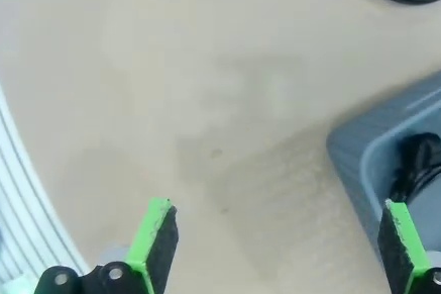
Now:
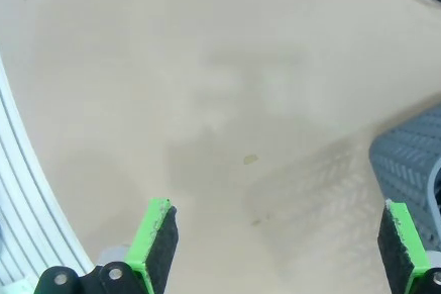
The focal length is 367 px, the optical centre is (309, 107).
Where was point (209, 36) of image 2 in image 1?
[175, 44]
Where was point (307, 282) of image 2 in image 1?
[275, 267]
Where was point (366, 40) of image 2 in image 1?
[319, 40]
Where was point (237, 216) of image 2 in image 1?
[206, 206]
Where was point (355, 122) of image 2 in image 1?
[311, 116]
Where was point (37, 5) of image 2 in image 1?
[25, 22]
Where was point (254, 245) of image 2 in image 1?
[223, 232]
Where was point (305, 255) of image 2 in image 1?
[271, 241]
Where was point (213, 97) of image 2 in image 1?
[180, 98]
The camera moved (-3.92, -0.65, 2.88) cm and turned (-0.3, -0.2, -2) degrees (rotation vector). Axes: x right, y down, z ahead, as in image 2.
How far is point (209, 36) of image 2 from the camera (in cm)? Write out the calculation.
In image 1: (175, 44)
Lens distortion: too large to triangulate
Estimated depth ≈ 30.1 cm
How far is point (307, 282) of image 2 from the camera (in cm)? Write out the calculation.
In image 1: (275, 267)
Lens distortion: too large to triangulate
Estimated depth ≈ 33.6 cm
